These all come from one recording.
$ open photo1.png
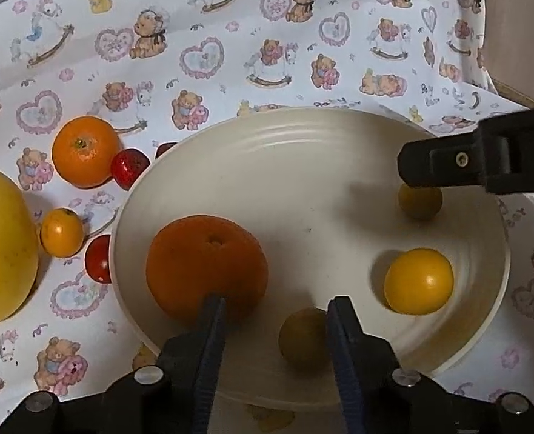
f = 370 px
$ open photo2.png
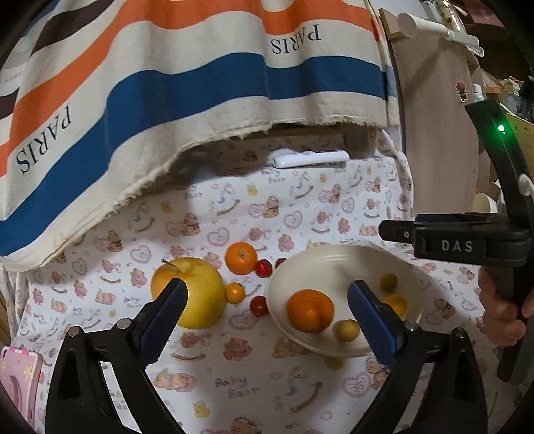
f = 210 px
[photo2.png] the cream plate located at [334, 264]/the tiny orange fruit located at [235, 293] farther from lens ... The cream plate.
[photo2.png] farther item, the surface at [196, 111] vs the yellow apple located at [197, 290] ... The surface at [196, 111].
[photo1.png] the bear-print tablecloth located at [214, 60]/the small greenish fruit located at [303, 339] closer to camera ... The small greenish fruit.
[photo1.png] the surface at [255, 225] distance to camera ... 199 mm.
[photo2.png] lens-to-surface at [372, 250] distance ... 282 mm.
